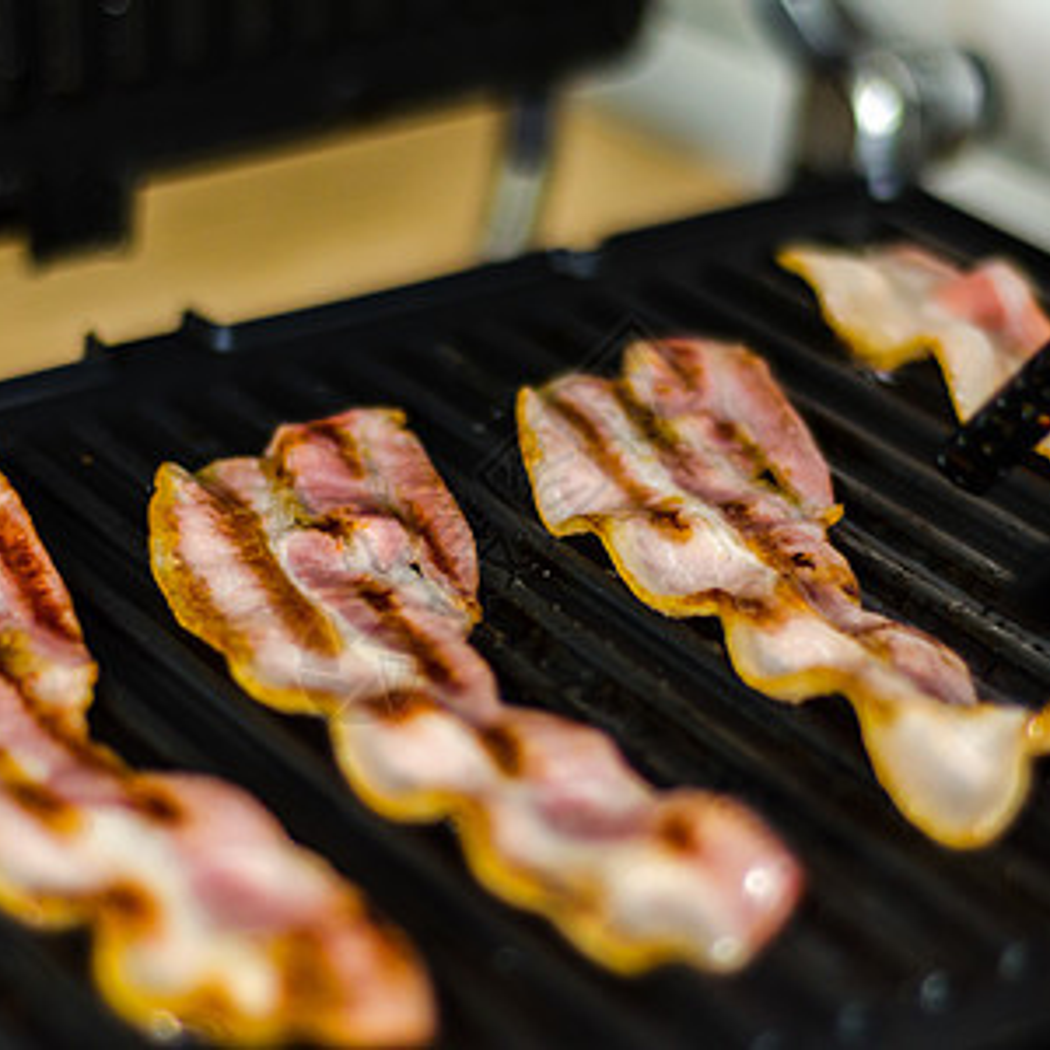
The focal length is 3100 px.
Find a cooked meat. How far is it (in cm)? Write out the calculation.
Pixel: (425, 698)
Endpoints: (166, 467), (740, 964)
Size in the image = √((740 - 166)² + (964 - 467)²) = 759 px
Physical size ≈ 14.0 cm
Depth = focal length · physical size / size in the image = 3100 · 14.0 / 759 = 57.2 cm
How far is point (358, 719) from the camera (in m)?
0.561
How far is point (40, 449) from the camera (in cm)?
64.3
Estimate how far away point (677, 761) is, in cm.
56.2
